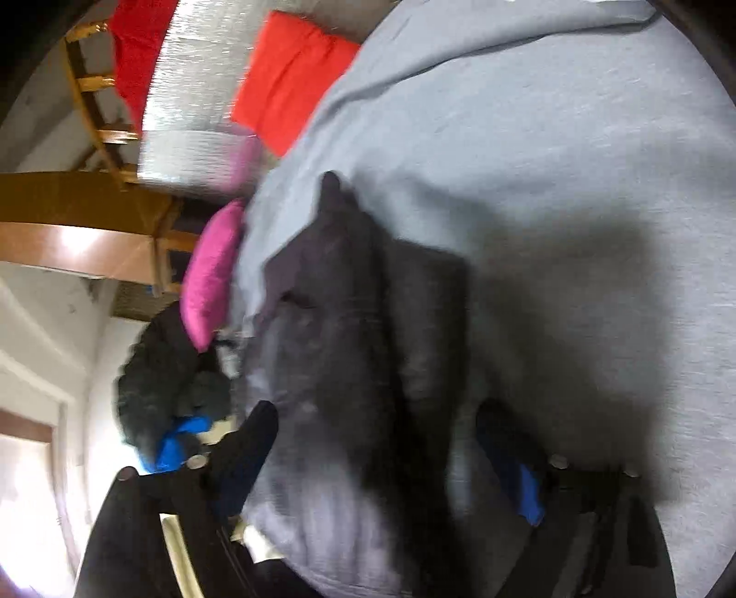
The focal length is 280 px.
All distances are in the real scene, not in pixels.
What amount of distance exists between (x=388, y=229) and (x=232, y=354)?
33.97 inches

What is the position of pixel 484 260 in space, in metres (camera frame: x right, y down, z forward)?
(0.051, -0.029, 0.121)

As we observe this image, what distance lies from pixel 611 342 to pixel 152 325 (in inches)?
51.53

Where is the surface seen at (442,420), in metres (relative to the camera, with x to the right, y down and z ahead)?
(0.031, 0.043, 0.116)

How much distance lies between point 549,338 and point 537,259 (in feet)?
0.104

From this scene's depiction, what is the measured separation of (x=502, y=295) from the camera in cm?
11.1

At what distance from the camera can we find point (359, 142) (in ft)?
0.824

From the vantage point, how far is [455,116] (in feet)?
0.448

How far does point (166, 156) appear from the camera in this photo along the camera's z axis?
0.710 m

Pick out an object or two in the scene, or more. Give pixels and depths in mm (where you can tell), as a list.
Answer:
- pink cushion [209, 276]: 654 mm
- red cushion [290, 78]
- black jacket [161, 377]: 756 mm
- shiny silver sheet [193, 106]
- grey cloth [552, 152]: 86 mm

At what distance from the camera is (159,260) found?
93.8 cm

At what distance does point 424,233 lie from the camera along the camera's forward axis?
15.8cm

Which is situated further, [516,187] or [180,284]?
[180,284]

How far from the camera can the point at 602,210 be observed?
0.070 m

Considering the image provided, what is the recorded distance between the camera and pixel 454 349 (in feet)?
0.395

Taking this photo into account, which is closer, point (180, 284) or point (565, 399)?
point (565, 399)

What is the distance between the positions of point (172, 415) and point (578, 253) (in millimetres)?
1062
